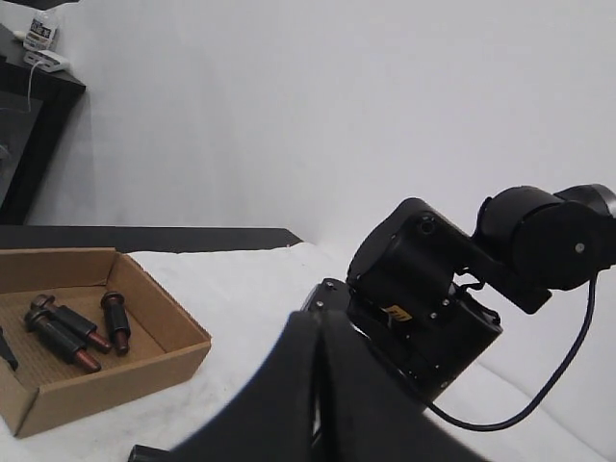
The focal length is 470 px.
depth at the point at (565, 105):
69.5 cm
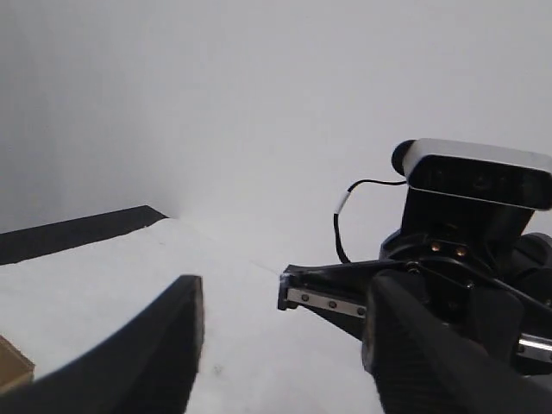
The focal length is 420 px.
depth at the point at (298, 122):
77.4 cm
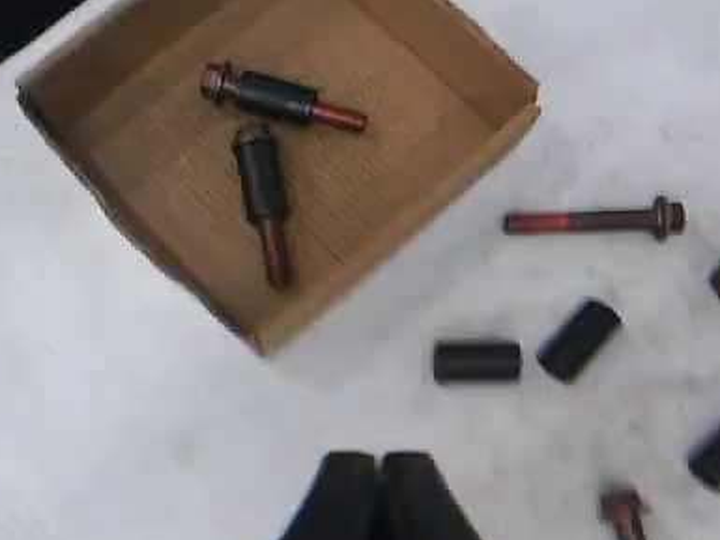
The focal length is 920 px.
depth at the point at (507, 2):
41.1 cm
